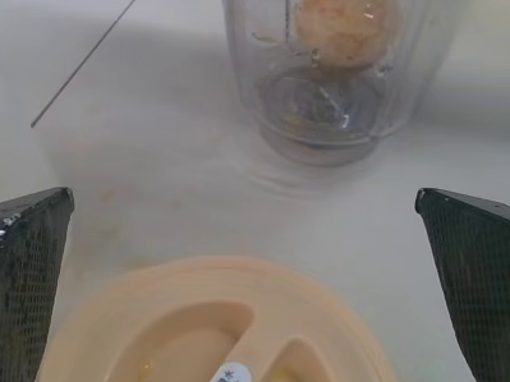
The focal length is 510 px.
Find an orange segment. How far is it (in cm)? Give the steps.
Location: (347, 19)
Endpoints: (294, 20), (399, 20)
Size in the image = 399 - 294 = 105 px
True size: about 4.1 cm
Depth = focal length * true size / size in the image = 510 * 4.1 / 105 = 19.9 cm
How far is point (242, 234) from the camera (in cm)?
24.5
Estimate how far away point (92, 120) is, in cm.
31.0
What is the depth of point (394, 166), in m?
0.27
